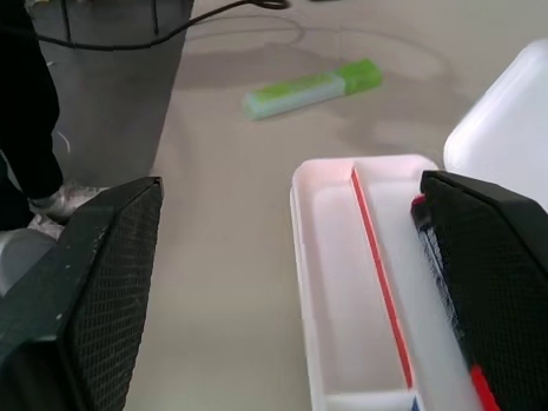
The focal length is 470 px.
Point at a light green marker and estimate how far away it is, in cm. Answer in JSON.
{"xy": [362, 75], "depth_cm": 37.3}
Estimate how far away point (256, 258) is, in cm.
25.5
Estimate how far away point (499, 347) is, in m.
0.072
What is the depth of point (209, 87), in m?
0.394
